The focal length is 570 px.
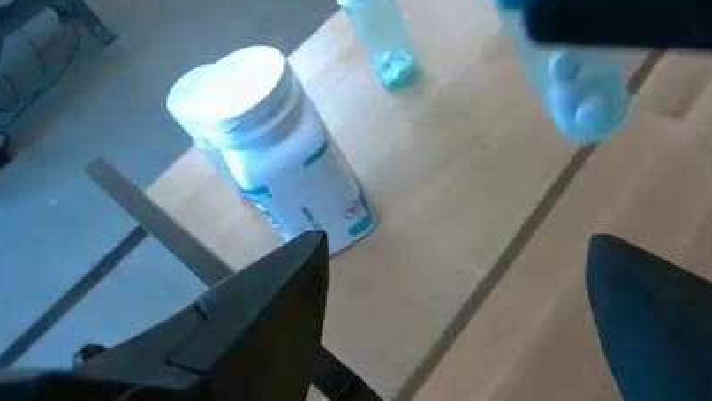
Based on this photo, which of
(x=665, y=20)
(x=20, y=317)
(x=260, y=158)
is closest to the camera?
(x=665, y=20)

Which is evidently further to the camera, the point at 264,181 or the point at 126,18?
the point at 126,18

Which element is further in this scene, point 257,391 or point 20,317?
point 20,317

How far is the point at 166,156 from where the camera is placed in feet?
6.76

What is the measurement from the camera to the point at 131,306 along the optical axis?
5.645 ft

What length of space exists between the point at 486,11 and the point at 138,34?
2.67 m

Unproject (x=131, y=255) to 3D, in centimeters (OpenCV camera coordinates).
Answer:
(-68.0, 16.3, 184.5)

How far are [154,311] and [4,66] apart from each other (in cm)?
199.4

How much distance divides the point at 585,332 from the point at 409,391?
174 mm

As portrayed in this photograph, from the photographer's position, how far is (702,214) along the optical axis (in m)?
0.34

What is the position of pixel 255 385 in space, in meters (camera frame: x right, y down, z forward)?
(-0.012, 0.022, 0.072)

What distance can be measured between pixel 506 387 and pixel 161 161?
6.238ft

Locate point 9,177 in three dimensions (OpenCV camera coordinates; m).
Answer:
(-1.335, -0.095, 2.360)

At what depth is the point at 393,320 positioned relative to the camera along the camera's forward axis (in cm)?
22.1

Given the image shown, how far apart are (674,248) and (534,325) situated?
0.328ft

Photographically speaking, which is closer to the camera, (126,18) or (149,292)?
(149,292)

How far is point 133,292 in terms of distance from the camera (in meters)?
1.75

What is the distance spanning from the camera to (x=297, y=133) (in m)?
0.20

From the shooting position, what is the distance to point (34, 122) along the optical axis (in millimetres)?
2544

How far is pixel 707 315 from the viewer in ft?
0.23

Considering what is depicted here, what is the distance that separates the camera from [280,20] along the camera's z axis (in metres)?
2.28

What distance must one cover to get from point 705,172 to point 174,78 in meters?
2.24

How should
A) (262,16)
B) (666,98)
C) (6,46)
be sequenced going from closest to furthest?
(666,98), (262,16), (6,46)
